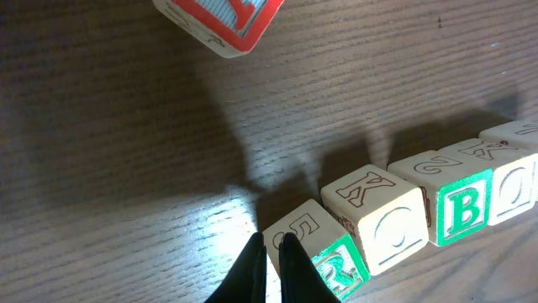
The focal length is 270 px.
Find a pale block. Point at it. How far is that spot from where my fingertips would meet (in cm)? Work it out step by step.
Where the fingertips would meet: at (268, 248), depth ≈ 9.5 cm
Pale block: at (455, 186), depth ≈ 11.0 cm
Ahead = object depth − fingertip depth = 11.0 − 9.5 = 1.5 cm
Right of the fingertips ≈ 7.6 cm
Down from the fingertips ≈ -2.0 cm
Total distance = √(ahead² + right² + down²) = √(1.5² + 7.6² + (-2.0)²) = 8.0 cm
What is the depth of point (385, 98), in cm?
12.4
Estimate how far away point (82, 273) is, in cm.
10.2
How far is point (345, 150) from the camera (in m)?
0.124
